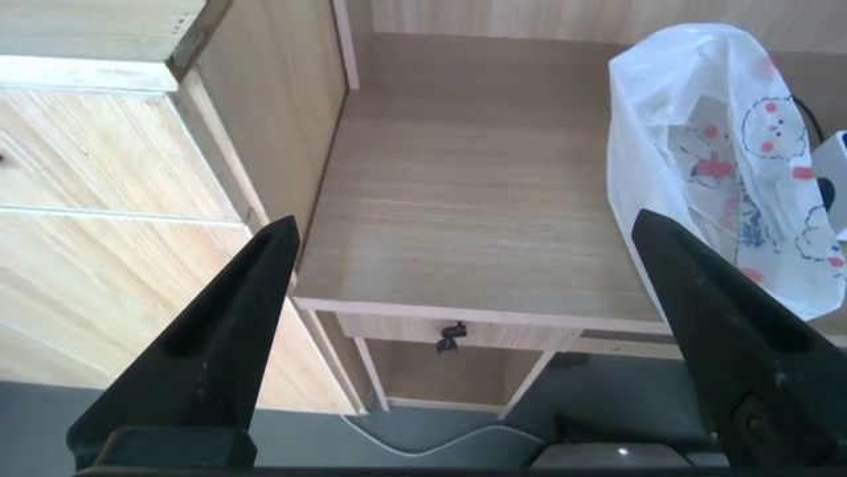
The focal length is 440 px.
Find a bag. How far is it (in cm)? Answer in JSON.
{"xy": [728, 158], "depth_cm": 51.1}
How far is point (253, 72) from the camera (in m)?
0.318
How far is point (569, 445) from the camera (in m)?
0.964
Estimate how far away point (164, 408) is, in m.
0.071
